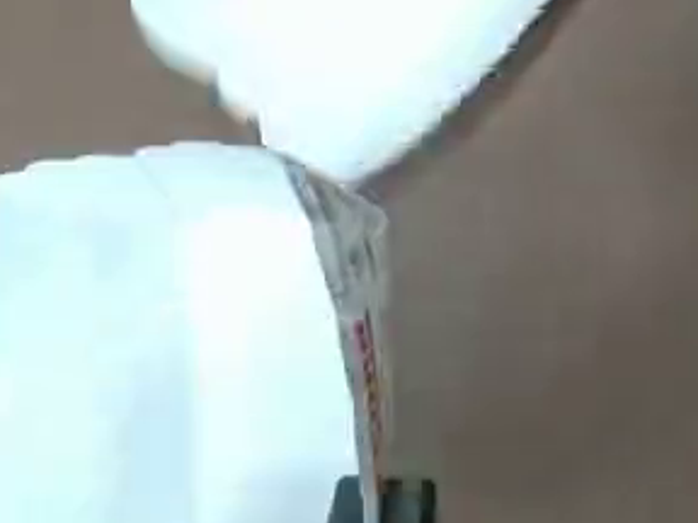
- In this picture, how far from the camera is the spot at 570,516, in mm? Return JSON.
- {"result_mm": 360}
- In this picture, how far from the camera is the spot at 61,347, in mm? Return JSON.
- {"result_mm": 195}
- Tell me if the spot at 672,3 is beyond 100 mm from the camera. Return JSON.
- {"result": true}
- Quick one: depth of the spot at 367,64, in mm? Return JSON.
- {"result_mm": 304}
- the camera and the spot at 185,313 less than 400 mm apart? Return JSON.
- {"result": true}
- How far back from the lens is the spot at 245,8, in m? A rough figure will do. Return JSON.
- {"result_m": 0.31}
